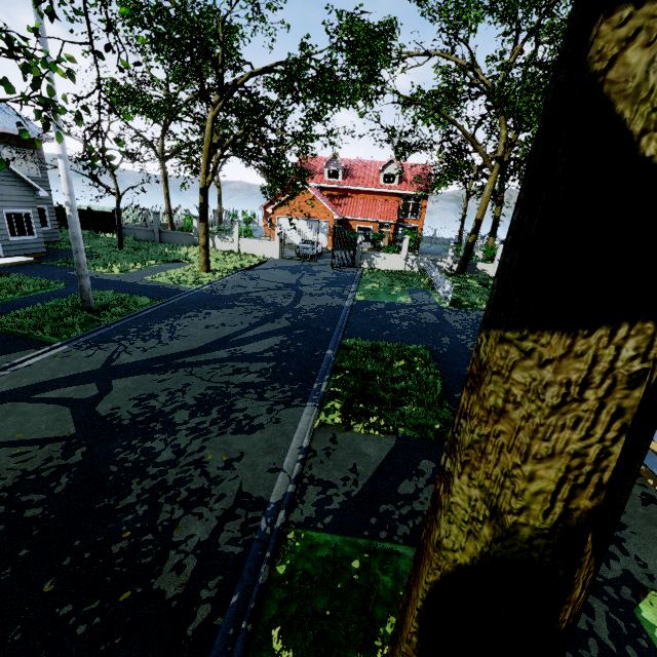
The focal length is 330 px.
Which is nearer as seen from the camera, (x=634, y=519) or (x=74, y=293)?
(x=634, y=519)

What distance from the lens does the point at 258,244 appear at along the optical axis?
83.4 ft

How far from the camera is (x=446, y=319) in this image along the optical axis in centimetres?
1344

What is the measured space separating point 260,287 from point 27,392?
10528 millimetres

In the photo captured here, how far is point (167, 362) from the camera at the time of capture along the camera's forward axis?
822 centimetres

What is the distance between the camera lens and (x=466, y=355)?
10.0m

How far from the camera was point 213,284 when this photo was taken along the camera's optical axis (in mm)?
16094

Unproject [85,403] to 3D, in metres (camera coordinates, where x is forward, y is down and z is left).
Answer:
(6.39, 1.47, 4.73)

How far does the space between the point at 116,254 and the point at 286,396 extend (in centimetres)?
1750

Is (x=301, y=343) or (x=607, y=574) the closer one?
(x=607, y=574)

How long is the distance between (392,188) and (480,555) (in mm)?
37165

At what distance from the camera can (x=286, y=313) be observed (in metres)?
12.8

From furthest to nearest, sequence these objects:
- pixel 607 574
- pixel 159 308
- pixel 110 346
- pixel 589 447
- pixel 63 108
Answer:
pixel 159 308, pixel 110 346, pixel 63 108, pixel 607 574, pixel 589 447

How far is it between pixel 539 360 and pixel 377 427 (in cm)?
547

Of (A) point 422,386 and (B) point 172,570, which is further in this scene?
(A) point 422,386

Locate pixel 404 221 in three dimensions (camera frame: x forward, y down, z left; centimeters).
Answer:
(3594, -1174, -837)

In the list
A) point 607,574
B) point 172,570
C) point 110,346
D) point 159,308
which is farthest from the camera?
point 159,308

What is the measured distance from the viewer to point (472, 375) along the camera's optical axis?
59.4 inches

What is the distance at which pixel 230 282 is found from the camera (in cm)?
1672

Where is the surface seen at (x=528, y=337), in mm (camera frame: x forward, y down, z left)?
(1236, 33, -751)

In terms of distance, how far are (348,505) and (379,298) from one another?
486 inches

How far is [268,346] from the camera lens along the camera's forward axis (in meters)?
9.71

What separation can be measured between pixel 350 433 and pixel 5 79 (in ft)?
24.6
